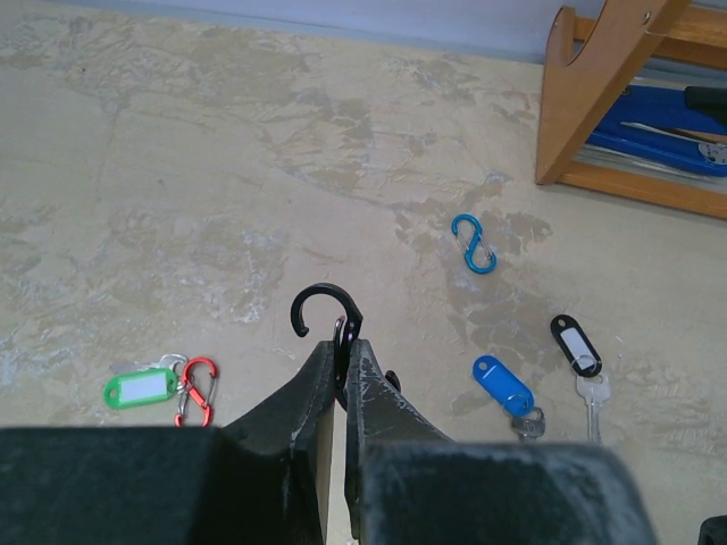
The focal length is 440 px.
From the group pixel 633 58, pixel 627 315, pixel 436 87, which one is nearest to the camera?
pixel 633 58

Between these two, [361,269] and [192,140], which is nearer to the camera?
[361,269]

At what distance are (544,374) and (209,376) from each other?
235 mm

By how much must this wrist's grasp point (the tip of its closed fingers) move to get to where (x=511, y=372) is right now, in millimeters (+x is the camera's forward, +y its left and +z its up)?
(165, -109, -44)

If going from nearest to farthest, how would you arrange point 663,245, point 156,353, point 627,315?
point 156,353
point 627,315
point 663,245

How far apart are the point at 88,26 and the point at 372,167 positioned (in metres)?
0.32

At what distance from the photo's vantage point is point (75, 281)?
12.77 inches

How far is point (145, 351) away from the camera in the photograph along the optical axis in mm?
308

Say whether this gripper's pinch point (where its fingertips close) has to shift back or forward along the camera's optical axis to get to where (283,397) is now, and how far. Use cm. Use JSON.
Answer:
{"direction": "back", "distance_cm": 5.6}

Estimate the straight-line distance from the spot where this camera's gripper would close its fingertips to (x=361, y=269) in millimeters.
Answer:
193

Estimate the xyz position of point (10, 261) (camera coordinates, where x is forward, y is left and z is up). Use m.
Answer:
(0.328, 0.269, 0.011)

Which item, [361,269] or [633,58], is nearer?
[633,58]

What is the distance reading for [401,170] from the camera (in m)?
0.37

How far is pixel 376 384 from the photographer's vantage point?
0.10 meters

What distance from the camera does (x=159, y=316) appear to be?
317mm

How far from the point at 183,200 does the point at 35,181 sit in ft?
0.40

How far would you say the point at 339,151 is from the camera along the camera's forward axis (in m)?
0.38

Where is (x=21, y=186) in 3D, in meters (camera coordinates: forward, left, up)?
(0.352, 0.281, 0.072)

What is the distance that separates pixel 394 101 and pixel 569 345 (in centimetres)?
25.7

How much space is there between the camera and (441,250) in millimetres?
347

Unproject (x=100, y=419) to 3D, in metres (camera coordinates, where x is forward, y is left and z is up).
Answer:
(0.289, 0.178, -0.095)

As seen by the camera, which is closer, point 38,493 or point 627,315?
point 38,493

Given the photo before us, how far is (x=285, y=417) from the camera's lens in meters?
0.08

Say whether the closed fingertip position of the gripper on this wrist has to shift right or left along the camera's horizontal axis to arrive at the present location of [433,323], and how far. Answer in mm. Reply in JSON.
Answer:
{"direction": "right", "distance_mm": 55}

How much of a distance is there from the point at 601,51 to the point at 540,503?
333 mm

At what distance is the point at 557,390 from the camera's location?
1.019ft

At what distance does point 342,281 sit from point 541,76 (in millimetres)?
284
